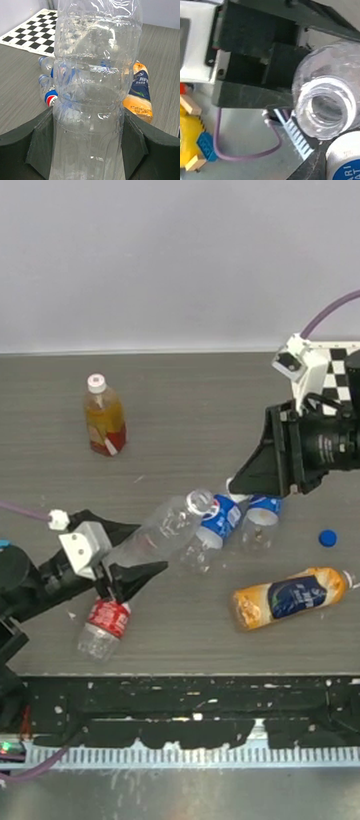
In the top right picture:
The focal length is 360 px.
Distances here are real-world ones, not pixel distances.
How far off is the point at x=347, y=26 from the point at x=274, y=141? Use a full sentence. The vector from the point at x=274, y=141 to the point at x=347, y=26 has a length of 42 cm.
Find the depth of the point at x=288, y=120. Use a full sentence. Measured from the camera, the point at x=288, y=120 is 68 cm away.
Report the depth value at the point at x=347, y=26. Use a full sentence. Relative to the camera, the point at x=347, y=26 sits at a depth of 31 cm.
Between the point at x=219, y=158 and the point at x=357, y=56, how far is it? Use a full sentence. The 3D distance between the point at x=357, y=56 and the point at x=219, y=158 comes to 64 cm.
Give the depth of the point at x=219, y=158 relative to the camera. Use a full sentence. The camera is separated from the point at x=219, y=158 by 82 cm.
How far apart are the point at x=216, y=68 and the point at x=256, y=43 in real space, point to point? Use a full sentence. The distance separating the point at x=216, y=68 and the point at x=256, y=43 is roughly 4 cm.
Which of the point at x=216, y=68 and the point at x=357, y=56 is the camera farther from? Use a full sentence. Of the two, the point at x=216, y=68 and the point at x=357, y=56, the farther is the point at x=216, y=68.
